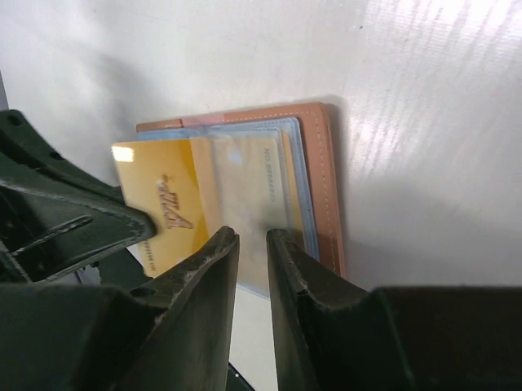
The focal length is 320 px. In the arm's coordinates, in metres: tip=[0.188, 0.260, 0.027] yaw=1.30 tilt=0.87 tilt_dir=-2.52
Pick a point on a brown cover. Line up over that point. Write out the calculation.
Brown cover: pixel (312, 114)
Going straight down, the gripper lands at: (263, 228)
Error right in the picture ≈ 0.021 m
Error up in the picture ≈ 0.056 m
Picture right, in the arm's axes = (cos(yaw), sin(yaw)) = (cos(1.30), sin(1.30)) = (0.267, 0.964)
Picture up, in the arm's axes = (-sin(yaw), cos(yaw)) = (-0.964, 0.267)
Move = error right · picture right + error up · picture up = 0.021 · (0.267, 0.964) + 0.056 · (-0.964, 0.267) = (-0.048, 0.035) m
Goal = tip + move = (0.188, 0.260) + (-0.048, 0.035) = (0.140, 0.295) m
Length of the move = √((-0.048)² + 0.035²) = 0.059 m
Lined up already (within 0.02 m)? 0.059 ≥ 0.02, so no
